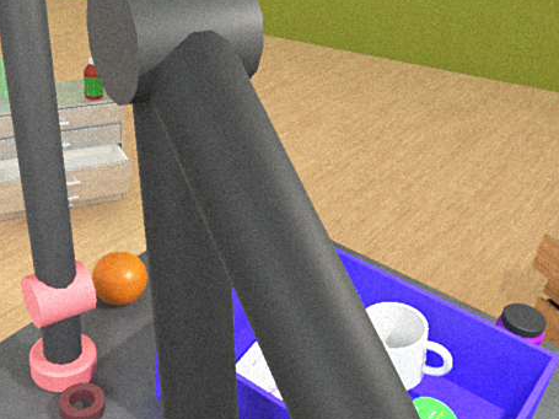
Measured from the camera, is the spot at pixel column 326, row 386 farther than the spot at pixel column 177, row 20? no
how far apart the spot at pixel column 150, row 26 and the spot at pixel column 177, row 20
Roughly is fine. Tell me briefly. Close to 2 centimetres.
what depth is the spot at pixel column 150, row 26 at
Roughly is fine. Tell me briefly. Maybe 45 centimetres.
So how far away from us is the spot at pixel column 93, row 91 in this picture? Roughly is fine. Tell me briefly. About 245 centimetres.
Can you tell me whether the spot at pixel column 64, row 347 or the spot at pixel column 272, row 172 is closer to the camera? Tell me briefly. The spot at pixel column 272, row 172, I think.
Depth estimate for the spot at pixel column 493, row 302, please. Roughly is fine. Tell me briefly. I'd say 247 centimetres.
What is the Euclidean distance between the spot at pixel column 272, row 172 and the spot at pixel column 64, row 347? Roughly is fine. Tell me briefly. ~56 centimetres
Calculate the distance from the spot at pixel column 93, row 91 to the spot at pixel column 326, row 386. Roughly is fine. Tell me briefly. roughly 223 centimetres
